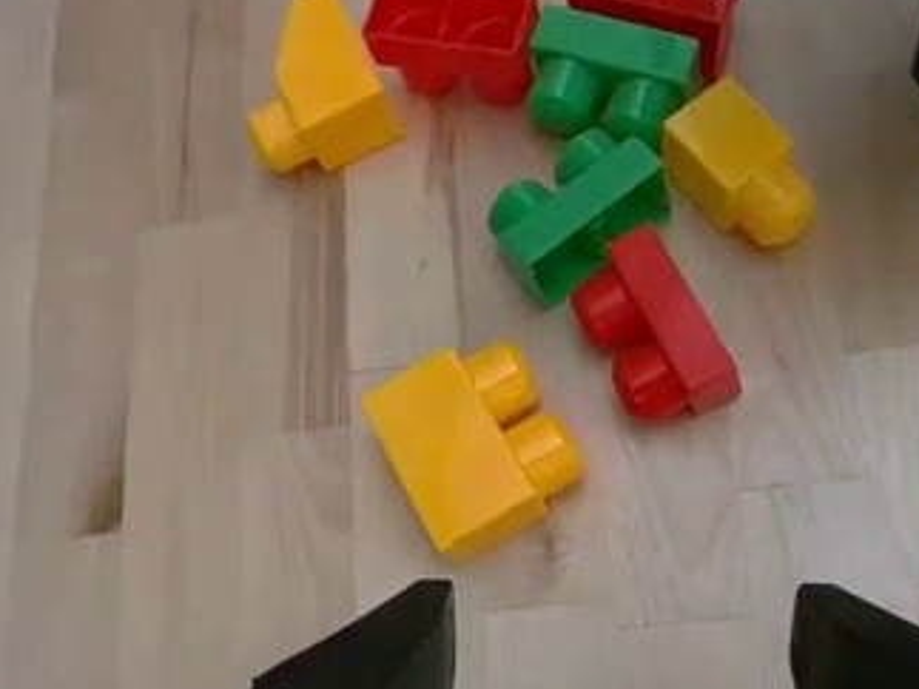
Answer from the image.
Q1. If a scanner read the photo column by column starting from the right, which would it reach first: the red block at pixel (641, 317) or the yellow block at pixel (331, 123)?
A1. the red block

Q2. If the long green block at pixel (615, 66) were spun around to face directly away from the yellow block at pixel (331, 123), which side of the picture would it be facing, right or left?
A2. right

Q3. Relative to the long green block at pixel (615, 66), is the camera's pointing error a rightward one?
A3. no

